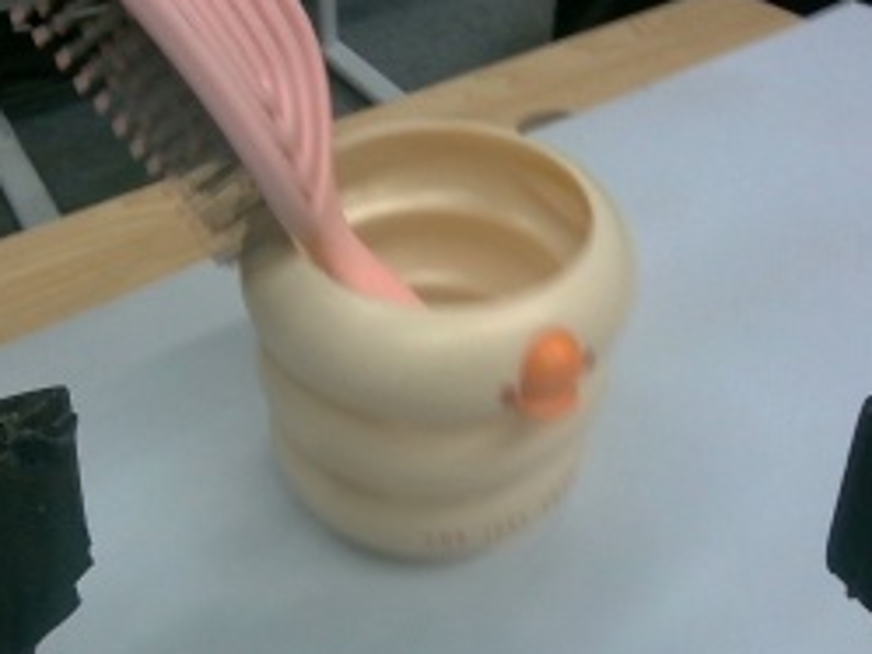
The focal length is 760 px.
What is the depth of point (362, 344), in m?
0.170
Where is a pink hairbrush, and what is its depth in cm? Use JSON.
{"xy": [229, 54], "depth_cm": 15.9}
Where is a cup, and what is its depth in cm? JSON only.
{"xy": [432, 400], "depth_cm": 17.4}
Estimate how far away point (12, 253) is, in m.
0.367
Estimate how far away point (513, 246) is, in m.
0.235
